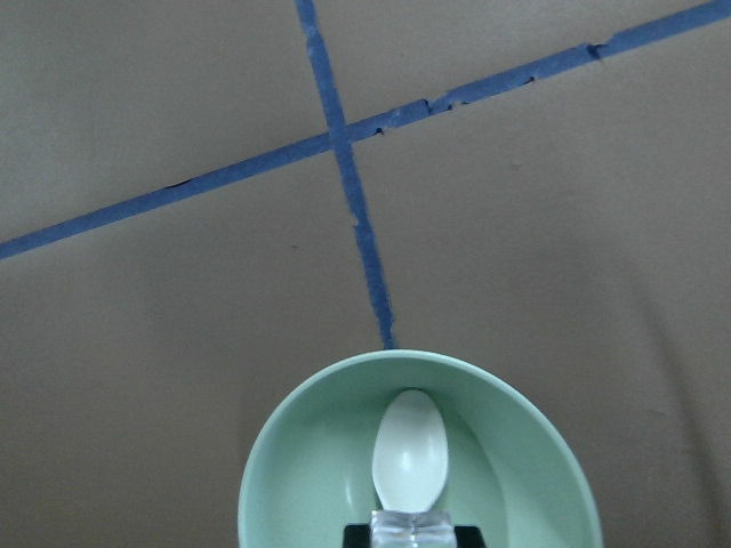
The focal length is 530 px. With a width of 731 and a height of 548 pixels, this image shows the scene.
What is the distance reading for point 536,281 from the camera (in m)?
0.244

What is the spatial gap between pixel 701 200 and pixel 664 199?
1.5 centimetres

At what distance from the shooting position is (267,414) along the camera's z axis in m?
0.271

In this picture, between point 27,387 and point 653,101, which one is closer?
point 653,101

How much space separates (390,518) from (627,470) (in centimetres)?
12.4

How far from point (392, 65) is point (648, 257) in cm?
15.3

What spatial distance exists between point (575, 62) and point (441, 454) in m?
0.190

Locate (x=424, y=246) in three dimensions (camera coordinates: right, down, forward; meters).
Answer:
(0.028, -0.013, 0.258)

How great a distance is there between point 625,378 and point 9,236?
0.350 m

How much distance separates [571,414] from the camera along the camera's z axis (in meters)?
0.236

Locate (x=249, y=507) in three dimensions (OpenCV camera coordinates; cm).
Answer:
(-4.7, 9.4, 21.1)

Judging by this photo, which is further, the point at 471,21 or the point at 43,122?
the point at 43,122

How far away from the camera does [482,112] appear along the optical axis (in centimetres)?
25.5

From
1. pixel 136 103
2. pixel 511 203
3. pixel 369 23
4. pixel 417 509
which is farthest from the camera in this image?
pixel 136 103

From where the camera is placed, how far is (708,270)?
227 mm

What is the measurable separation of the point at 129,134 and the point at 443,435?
9.42 inches

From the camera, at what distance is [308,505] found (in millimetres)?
233

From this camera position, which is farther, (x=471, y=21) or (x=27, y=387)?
(x=27, y=387)

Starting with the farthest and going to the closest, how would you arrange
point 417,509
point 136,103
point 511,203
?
point 136,103 > point 511,203 > point 417,509

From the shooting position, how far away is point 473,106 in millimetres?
257

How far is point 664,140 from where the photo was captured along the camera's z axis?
235 millimetres

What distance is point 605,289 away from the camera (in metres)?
0.237

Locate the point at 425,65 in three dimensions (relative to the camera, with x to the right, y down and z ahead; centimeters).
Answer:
(2.9, -10.3, 26.4)
